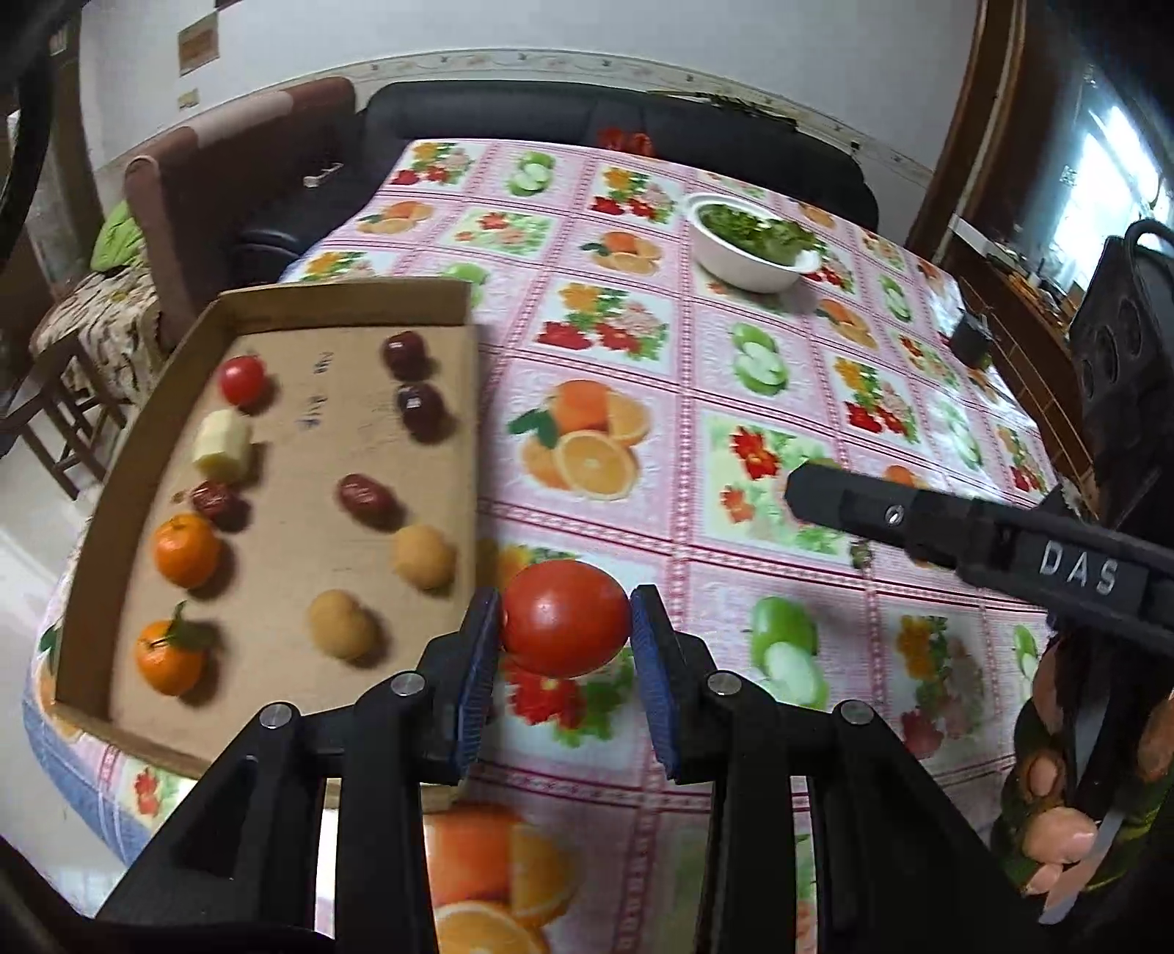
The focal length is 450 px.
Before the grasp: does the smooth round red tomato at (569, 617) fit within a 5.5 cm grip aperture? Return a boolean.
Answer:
true
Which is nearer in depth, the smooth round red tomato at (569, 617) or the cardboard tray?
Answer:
the smooth round red tomato
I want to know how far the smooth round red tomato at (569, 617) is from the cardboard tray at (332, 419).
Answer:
20.1 cm
